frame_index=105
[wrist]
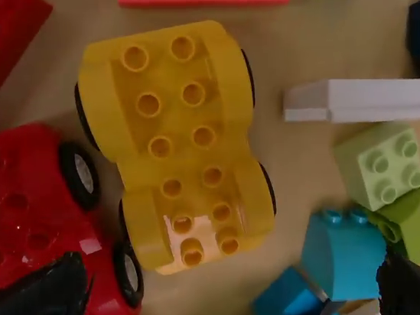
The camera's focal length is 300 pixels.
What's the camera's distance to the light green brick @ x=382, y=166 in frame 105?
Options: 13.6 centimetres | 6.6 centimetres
13.6 centimetres
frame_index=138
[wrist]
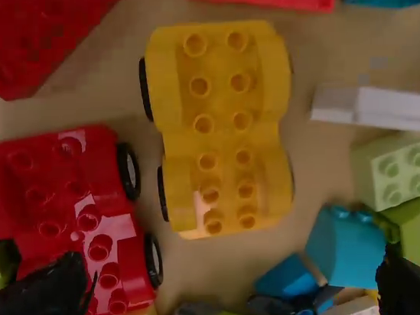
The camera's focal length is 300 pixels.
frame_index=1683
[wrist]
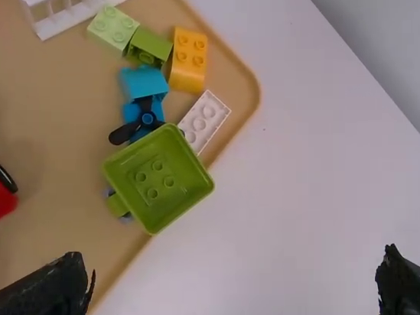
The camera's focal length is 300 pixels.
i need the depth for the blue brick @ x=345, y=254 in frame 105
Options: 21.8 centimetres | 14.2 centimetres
14.2 centimetres
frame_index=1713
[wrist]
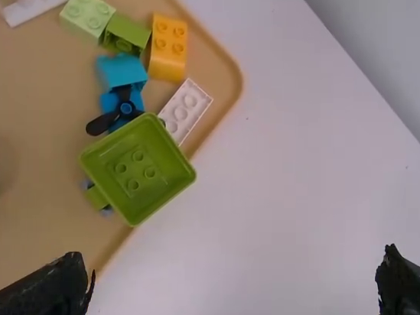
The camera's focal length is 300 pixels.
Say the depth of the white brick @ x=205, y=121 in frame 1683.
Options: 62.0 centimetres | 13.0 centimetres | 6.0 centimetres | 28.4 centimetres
28.4 centimetres
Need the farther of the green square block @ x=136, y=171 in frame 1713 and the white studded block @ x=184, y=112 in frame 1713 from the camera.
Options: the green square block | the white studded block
the white studded block
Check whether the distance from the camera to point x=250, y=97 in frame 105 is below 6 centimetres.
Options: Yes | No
No
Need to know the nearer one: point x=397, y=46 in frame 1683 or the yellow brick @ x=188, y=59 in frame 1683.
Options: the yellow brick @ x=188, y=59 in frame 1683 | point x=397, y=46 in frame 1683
the yellow brick @ x=188, y=59 in frame 1683
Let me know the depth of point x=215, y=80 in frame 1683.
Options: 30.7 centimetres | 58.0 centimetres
30.7 centimetres
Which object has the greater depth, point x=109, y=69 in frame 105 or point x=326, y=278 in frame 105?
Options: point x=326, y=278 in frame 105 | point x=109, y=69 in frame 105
point x=326, y=278 in frame 105
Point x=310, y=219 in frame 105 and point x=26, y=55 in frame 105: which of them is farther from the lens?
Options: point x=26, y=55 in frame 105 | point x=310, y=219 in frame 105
point x=310, y=219 in frame 105
